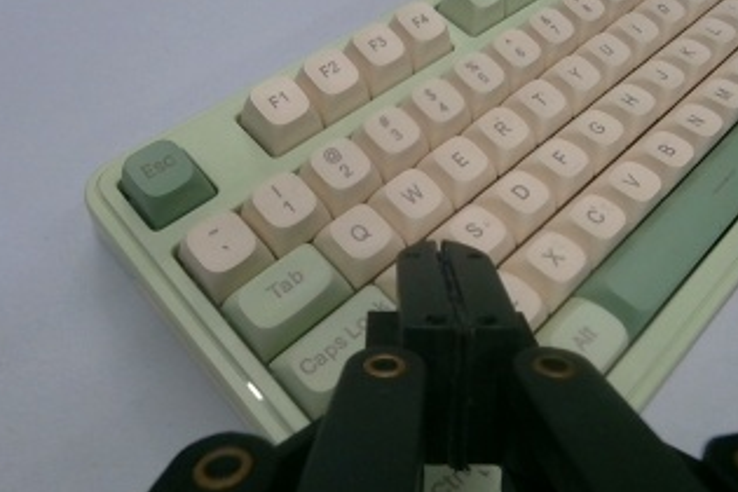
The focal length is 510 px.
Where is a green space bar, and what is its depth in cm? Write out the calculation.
Pixel: (631, 284)
Edge pixels: (661, 202), (709, 247)
Span in the image = √((709 - 661)² + (247 - 202)²) = 66 px
True span ≈ 1.8 cm
Distance from the camera = focal length · true span / span in the image = 510 · 1.8 / 66 = 13.9 cm
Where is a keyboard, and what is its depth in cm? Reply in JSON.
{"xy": [593, 125], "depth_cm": 15.6}
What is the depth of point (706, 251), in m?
0.143
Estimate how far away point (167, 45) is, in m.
0.212
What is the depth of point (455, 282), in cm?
8.8
